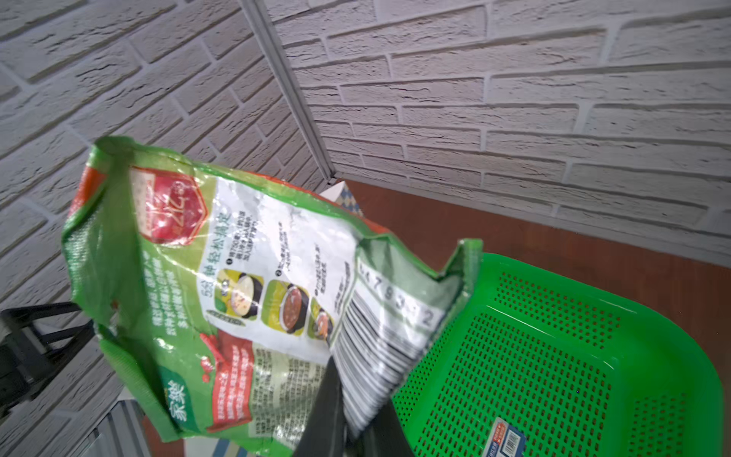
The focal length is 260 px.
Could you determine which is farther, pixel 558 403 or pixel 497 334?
pixel 497 334

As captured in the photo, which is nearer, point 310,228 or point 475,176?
point 310,228

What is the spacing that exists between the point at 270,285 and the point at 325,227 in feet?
0.101

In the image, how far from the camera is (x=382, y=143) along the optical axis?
632 mm

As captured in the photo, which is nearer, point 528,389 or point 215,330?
point 215,330

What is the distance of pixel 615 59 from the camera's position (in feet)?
1.024

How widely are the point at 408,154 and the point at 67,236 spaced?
58.7 centimetres

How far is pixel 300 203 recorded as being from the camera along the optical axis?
0.285 ft

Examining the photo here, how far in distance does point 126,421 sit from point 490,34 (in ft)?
3.011

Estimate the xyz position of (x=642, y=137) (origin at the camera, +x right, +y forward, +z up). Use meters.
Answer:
(0.398, 0.352, 0.112)

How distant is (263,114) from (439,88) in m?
0.432

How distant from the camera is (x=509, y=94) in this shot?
39.3 centimetres

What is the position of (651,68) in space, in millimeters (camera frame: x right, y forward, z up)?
(353, 303, 172)

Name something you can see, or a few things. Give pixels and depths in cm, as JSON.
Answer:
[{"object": "crinkly green condiment packet", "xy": [237, 277], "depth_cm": 9.5}]

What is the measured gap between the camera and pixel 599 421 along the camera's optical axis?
1.018ft

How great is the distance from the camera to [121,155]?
0.314ft

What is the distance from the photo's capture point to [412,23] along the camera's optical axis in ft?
1.337

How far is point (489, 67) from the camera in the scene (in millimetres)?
383
